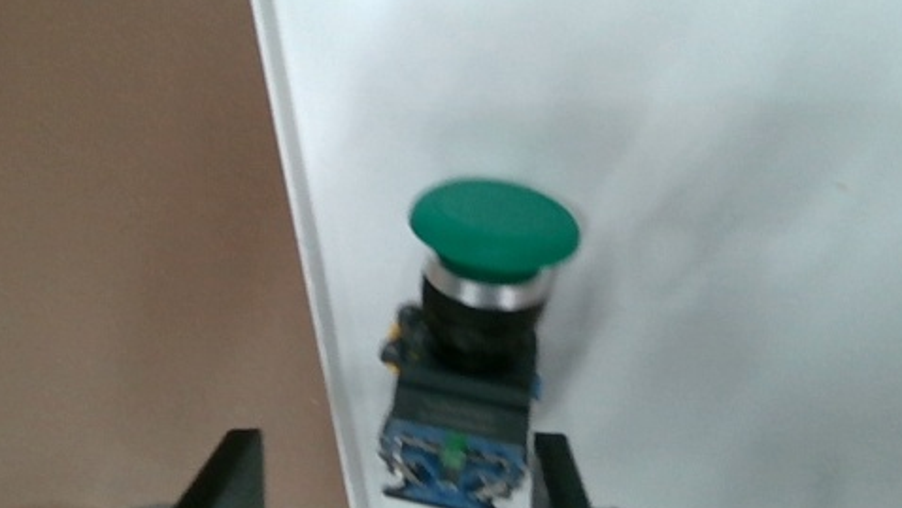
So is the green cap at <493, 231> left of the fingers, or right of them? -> right
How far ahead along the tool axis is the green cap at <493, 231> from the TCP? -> around 6.1cm
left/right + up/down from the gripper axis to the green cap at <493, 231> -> 2.4cm right, 4.5cm up
